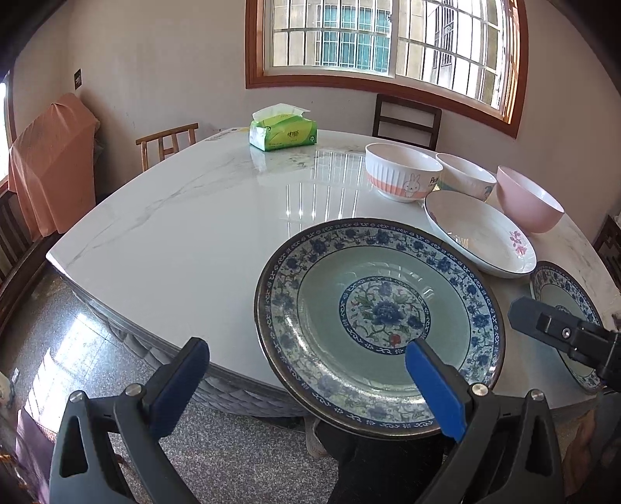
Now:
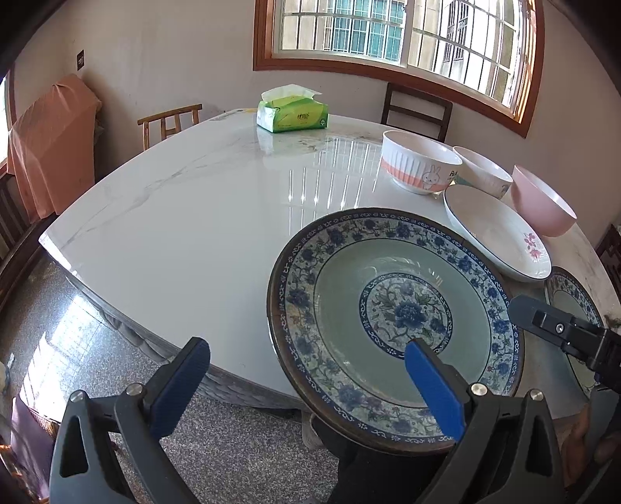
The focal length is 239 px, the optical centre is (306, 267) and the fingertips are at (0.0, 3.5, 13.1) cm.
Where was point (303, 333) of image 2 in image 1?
[286, 331]
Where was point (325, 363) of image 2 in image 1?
[306, 356]
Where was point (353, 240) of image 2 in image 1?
[335, 249]
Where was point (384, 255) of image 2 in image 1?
[364, 261]
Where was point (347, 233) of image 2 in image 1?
[329, 242]
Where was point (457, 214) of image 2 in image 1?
[437, 219]
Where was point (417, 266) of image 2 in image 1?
[397, 269]
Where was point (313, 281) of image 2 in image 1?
[297, 286]
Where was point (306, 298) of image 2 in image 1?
[290, 301]
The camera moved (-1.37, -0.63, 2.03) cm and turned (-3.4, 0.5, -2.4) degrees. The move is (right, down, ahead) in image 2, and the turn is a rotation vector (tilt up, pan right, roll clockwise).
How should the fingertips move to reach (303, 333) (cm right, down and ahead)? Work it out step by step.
Same point in image 1: (286, 331)
Lens distortion: small
With the camera's turn undone = (286, 331) rotated by (3.4, -0.5, 2.4) degrees = (282, 315)
Disparity in x = 282 - 303 = -21 px
Pixels from centre = 282 - 306 = -24 px
Depth = (focal length * move right - pixels from centre * move ahead) / disparity = (239 * (-1.37) - (-24) * 2.03) / (-21) = (-327.43 - (-48.72)) / (-21) = -278.71 / (-21) = 13.3 cm
Right of the camera = (x - centre x) * depth / focal length = (303 - 306) * 13.3 / 239 = -0.2 cm
Down from the camera = (y - centre y) * depth / focal length = (333 - 267) * 13.3 / 239 = 3.7 cm
Offset = (right, down, depth) - fingertips = (-0.2, 3.7, 13.3) - (0.0, 3.5, 13.1) = (-0.2, 0.2, 0.2) cm
Between the fingers? yes
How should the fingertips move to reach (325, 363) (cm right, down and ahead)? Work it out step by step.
Same point in image 1: (306, 356)
Lens distortion: small
With the camera's turn undone = (306, 356) rotated by (3.4, -0.5, 2.4) degrees = (301, 340)
Disparity in x = 301 - 325 = -24 px
Pixels from centre = 301 - 306 = -5 px
Depth = (focal length * move right - pixels from centre * move ahead) / disparity = (239 * (-1.37) - (-5) * 2.03) / (-24) = (-327.43 - (-10.15)) / (-24) = -317.28 / (-24) = 13.2 cm
Right of the camera ~ 1.1 cm
Down from the camera ~ 5.7 cm
Offset = (right, down, depth) - fingertips = (1.1, 5.7, 13.2) - (0.0, 3.5, 13.1) = (1.1, 2.2, 0.1) cm
Between the fingers? no
